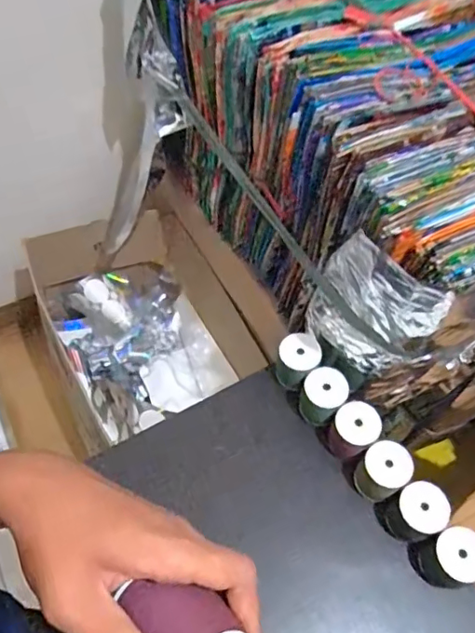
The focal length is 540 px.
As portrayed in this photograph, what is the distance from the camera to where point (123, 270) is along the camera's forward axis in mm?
1217

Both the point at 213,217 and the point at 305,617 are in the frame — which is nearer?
the point at 305,617

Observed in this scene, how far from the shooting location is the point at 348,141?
0.516 metres

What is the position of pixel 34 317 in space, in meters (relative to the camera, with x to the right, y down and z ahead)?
(-0.475, 0.004, 1.276)

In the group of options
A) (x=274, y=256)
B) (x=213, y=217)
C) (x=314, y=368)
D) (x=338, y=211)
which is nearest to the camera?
(x=338, y=211)

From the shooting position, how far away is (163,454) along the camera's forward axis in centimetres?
69.7

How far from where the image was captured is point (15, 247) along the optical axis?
1125 mm

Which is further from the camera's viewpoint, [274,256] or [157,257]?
[157,257]

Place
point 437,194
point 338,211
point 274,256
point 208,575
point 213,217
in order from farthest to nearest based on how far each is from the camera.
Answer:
1. point 213,217
2. point 274,256
3. point 338,211
4. point 437,194
5. point 208,575

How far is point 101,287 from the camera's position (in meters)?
1.096

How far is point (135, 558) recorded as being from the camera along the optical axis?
277 mm

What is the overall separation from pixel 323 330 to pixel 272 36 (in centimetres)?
35.5

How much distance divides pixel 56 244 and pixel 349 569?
2.740 ft

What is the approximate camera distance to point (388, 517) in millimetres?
656

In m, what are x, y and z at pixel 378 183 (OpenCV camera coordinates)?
(0.132, -0.123, 0.499)

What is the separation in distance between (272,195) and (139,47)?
340 millimetres

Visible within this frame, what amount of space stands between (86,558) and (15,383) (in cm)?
118.7

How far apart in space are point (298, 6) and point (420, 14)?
150 millimetres

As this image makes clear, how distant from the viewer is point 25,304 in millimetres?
1242

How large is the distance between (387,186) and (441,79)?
0.188 meters

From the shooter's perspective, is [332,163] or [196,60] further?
[196,60]

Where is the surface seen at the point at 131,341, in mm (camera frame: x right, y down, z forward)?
(-200, 48, 1030)

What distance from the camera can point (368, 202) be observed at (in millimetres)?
514
